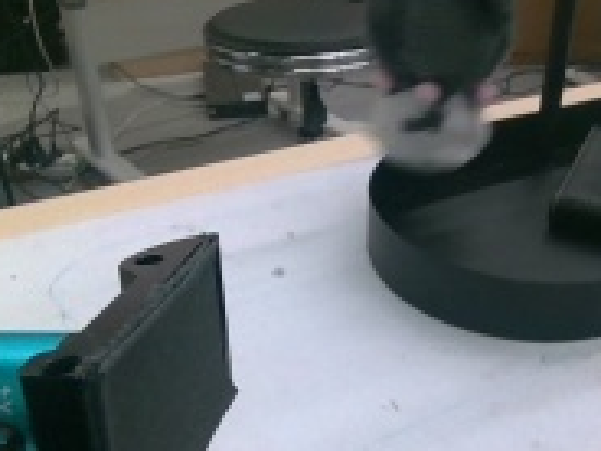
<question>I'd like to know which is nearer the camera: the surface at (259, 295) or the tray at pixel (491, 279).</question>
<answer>The tray at pixel (491, 279).</answer>
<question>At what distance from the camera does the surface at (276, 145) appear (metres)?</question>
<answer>~2.010 metres.</answer>
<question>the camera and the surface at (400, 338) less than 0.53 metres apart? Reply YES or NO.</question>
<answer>YES.</answer>
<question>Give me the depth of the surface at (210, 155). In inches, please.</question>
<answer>~77.5 inches.</answer>
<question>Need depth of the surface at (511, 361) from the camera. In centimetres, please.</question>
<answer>~27.0 centimetres.</answer>
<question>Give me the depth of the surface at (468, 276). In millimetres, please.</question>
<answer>~274 millimetres.</answer>
